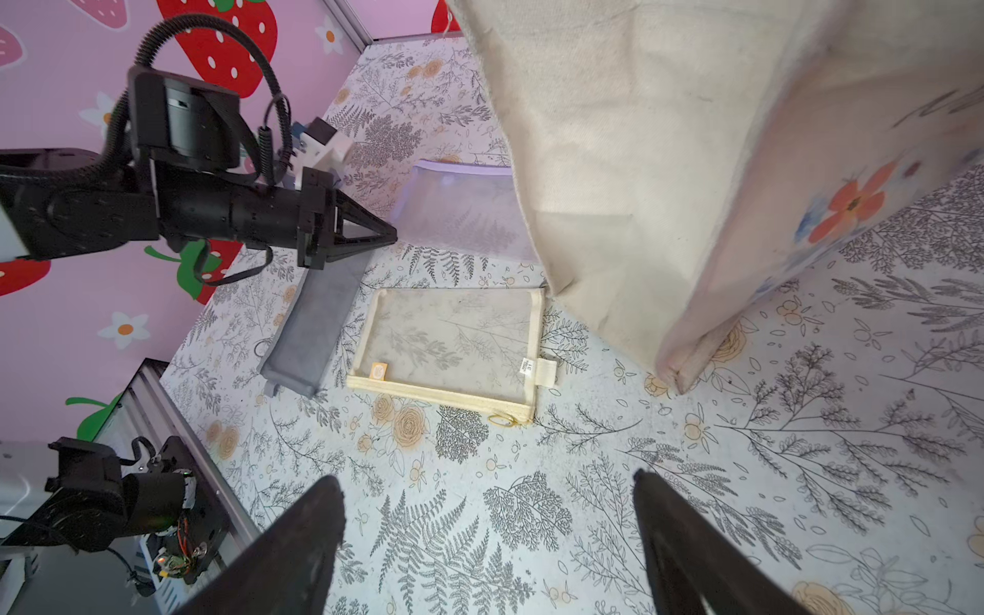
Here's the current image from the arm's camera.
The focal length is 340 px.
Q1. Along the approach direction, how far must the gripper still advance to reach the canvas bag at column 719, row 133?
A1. 9.0 centimeters

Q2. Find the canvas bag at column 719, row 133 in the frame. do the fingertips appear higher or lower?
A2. lower

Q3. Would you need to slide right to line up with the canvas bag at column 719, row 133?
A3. yes

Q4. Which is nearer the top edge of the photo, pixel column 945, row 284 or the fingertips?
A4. pixel column 945, row 284

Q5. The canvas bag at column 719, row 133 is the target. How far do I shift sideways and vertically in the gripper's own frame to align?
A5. right: 9.2 centimeters / up: 8.2 centimeters

